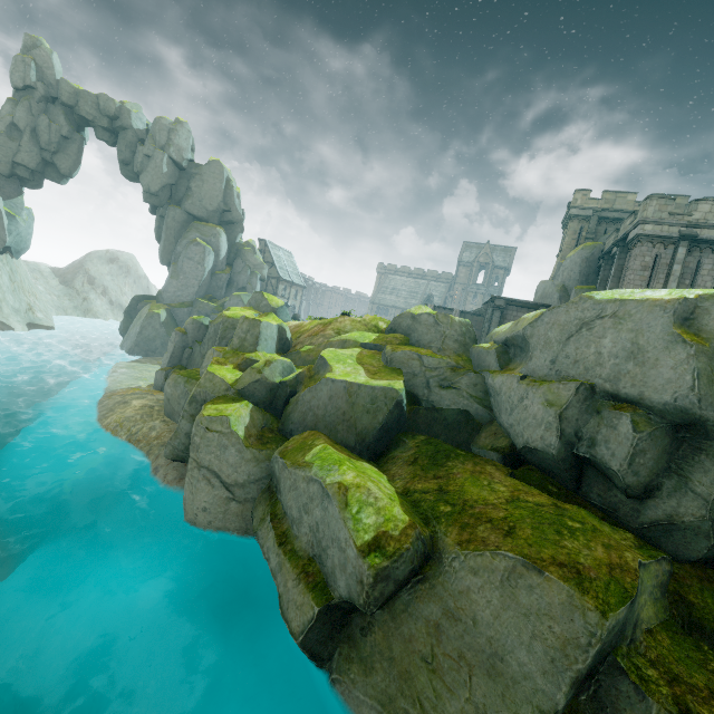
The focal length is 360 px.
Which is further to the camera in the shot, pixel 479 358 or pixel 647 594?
pixel 479 358

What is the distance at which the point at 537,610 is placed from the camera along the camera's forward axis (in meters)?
6.75

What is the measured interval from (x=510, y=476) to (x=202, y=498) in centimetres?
1054

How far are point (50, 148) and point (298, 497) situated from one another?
1996 inches

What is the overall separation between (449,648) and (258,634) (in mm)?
6443

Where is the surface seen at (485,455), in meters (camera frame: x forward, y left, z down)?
(12.81, -4.62, 3.54)

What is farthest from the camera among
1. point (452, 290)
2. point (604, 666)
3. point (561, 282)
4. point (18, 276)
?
point (452, 290)

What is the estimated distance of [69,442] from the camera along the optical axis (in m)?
19.2

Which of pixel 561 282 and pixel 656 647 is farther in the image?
pixel 561 282

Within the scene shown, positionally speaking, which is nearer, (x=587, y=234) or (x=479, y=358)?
(x=479, y=358)

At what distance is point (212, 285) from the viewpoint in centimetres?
4606

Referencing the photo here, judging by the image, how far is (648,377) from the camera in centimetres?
898

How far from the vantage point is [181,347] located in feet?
87.4

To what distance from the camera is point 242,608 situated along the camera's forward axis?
38.5ft

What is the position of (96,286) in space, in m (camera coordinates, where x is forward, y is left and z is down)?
(65.50, 47.79, -13.00)

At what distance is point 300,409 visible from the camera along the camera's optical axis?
14531 mm

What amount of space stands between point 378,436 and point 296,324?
14303 millimetres

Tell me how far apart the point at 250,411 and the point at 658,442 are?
12936 mm

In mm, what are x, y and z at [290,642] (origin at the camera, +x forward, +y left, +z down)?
(9953, 1851, 7947)

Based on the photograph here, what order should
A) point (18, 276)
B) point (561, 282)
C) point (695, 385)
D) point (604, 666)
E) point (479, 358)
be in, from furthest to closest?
point (18, 276) → point (561, 282) → point (479, 358) → point (695, 385) → point (604, 666)

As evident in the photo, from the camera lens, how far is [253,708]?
28.6 feet

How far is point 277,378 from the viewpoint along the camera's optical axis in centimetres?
1560

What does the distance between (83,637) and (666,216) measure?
3084 cm
